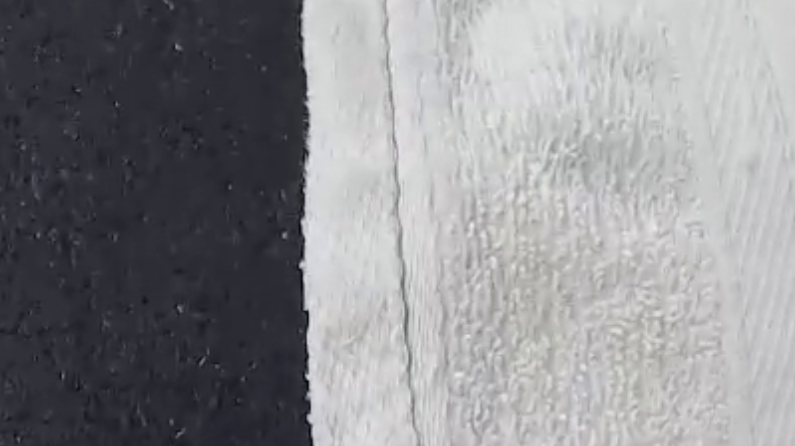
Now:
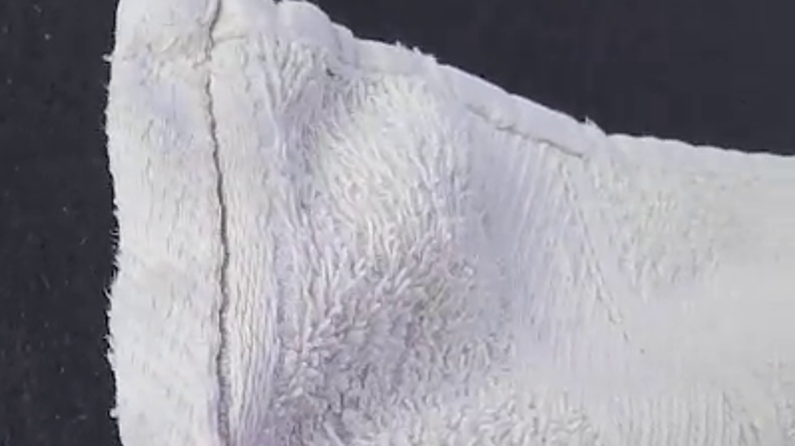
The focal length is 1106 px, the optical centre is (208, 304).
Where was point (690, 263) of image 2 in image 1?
out of view
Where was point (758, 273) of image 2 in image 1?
out of view
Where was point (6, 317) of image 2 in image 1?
out of view
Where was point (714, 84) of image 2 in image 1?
out of view
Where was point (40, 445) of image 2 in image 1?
out of view
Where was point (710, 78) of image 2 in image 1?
out of view
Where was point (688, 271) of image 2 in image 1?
out of view
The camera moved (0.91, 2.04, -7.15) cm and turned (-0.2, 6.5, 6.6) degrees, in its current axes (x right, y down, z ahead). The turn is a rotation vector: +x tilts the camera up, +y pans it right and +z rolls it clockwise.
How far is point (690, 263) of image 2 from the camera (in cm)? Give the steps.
Same point in image 1: out of view, so can't triangulate
Depth ≈ 16.7 cm
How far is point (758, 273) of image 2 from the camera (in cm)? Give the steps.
Same point in image 1: out of view, so can't triangulate
Depth ≈ 16.7 cm
